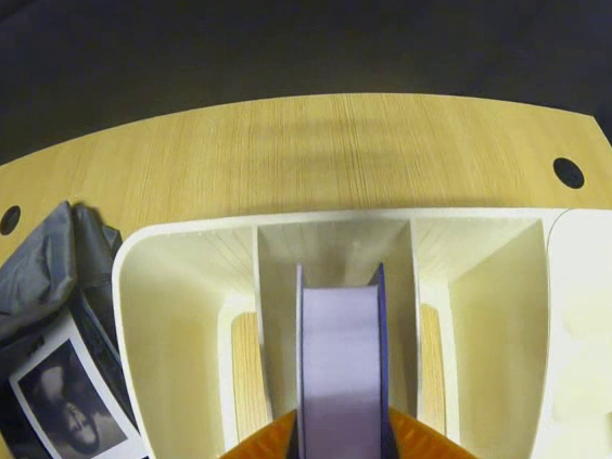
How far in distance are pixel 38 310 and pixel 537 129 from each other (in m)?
0.71

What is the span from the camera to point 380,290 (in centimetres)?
12.0

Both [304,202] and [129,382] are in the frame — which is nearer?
[129,382]

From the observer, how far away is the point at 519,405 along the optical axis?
17.1 centimetres

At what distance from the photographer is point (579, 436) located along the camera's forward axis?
0.488 feet

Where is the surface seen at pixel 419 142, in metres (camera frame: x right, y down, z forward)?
(0.145, -0.133, 0.427)

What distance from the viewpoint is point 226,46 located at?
33.2 cm

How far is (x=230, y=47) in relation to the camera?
0.34m

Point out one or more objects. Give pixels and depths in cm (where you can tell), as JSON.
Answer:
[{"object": "bookshelf", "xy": [176, 353], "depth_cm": 24.5}, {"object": "wooden table", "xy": [306, 157], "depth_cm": 42.6}, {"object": "schoolbag", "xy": [13, 309]}]

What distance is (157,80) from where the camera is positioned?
1.245 feet

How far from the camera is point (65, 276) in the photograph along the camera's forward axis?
295 millimetres

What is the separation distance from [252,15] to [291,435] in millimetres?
382

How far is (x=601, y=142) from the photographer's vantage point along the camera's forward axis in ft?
1.38

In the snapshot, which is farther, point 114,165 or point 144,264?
point 114,165

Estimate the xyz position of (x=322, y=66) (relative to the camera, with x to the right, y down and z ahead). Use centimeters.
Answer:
(1.7, -23.4, 39.3)

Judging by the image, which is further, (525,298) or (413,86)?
(413,86)

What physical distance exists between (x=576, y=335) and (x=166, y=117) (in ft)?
1.86

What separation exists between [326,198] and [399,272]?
0.21 metres
